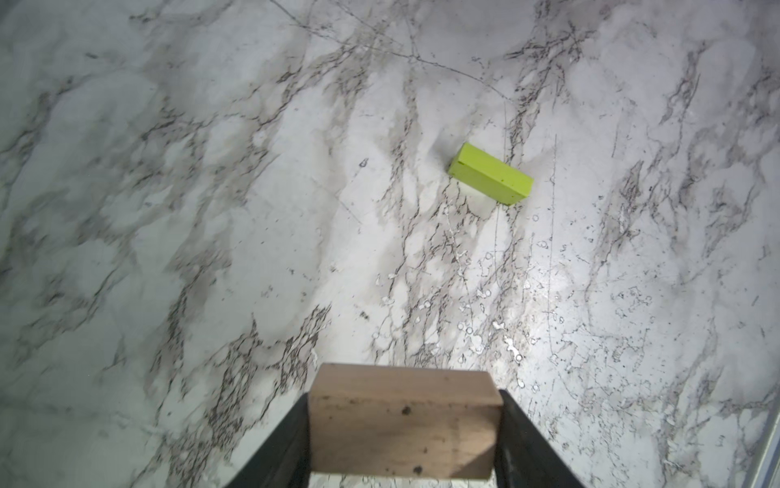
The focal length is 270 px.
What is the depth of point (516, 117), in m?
0.243
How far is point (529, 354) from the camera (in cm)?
22.8
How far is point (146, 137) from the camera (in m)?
0.209
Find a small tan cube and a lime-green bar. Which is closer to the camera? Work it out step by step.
Small tan cube: at (410, 422), depth: about 8.3 cm
Lime-green bar: at (505, 184), depth: about 20.6 cm
Compare the depths: 8.3 < 20.6
Closer: small tan cube
